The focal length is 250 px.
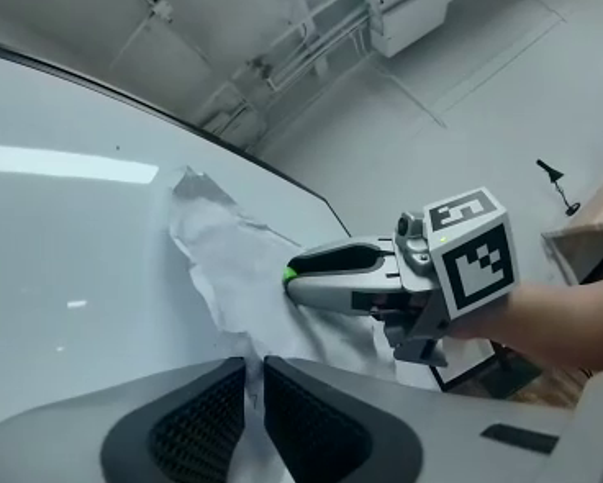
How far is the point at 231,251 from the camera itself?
0.193m

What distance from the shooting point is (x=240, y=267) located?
19.2 centimetres

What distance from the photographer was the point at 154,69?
3.905 feet

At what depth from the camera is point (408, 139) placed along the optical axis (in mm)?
2211

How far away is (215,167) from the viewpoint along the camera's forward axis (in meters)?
0.279

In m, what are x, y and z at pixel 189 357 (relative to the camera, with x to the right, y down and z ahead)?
(-0.054, 0.060, 0.110)

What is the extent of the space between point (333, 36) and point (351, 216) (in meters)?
1.663

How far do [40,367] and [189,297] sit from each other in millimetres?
90

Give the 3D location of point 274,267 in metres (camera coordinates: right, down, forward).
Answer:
(-0.026, 0.026, 0.239)

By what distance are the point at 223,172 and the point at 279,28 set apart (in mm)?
2068

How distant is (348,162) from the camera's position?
234.1 centimetres

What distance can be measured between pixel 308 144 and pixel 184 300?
252.9 centimetres

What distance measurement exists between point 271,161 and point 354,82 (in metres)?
1.209

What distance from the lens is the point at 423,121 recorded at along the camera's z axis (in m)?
2.179

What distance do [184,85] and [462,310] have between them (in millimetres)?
1955

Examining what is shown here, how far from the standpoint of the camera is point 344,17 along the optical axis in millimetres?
1760

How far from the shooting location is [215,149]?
32.0cm

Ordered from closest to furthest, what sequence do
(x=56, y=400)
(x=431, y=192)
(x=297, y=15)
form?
(x=56, y=400) → (x=297, y=15) → (x=431, y=192)

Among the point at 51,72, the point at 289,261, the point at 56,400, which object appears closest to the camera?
the point at 56,400

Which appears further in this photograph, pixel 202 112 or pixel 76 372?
pixel 202 112

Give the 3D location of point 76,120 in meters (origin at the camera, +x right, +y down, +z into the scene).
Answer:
(-0.159, -0.090, 0.122)

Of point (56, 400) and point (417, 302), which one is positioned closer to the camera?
point (56, 400)

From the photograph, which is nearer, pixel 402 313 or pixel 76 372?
pixel 76 372
